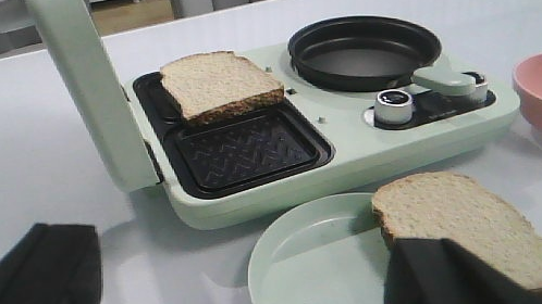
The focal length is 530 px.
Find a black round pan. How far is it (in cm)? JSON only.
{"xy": [362, 52], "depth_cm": 63.2}
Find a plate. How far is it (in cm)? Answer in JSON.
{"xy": [319, 262], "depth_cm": 42.6}
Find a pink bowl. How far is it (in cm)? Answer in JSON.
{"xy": [541, 74], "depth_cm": 58.2}
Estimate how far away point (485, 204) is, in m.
0.42
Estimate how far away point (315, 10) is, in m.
0.91
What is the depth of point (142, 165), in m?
0.37
